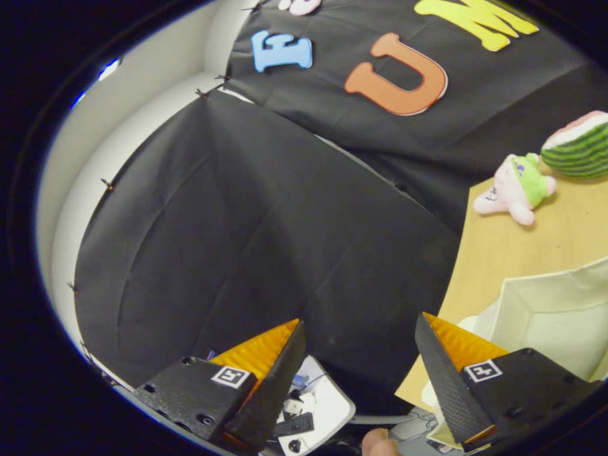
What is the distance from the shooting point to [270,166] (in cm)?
83.0

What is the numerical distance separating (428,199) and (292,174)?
594mm

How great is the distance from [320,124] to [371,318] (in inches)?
37.48

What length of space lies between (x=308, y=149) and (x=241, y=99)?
520 mm

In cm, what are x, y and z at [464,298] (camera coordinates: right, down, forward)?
(36.4, 19.5, 37.1)

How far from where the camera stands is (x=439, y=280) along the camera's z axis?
0.808 m

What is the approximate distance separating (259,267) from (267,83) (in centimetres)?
91.8

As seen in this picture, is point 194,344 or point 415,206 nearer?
point 194,344

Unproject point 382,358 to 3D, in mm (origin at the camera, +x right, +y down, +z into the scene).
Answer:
(305, 671, 735)

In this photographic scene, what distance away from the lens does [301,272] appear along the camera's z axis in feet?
2.620

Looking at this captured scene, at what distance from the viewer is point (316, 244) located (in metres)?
0.814

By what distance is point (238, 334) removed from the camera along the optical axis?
706mm

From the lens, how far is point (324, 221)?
825 mm

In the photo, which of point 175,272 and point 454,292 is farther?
point 175,272

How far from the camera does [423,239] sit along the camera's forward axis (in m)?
0.830

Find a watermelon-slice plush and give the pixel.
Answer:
(586, 145)

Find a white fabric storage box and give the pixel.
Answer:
[561, 310]

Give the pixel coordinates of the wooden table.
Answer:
(588, 223)

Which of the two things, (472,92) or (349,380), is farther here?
(349,380)

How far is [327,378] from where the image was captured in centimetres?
56.2
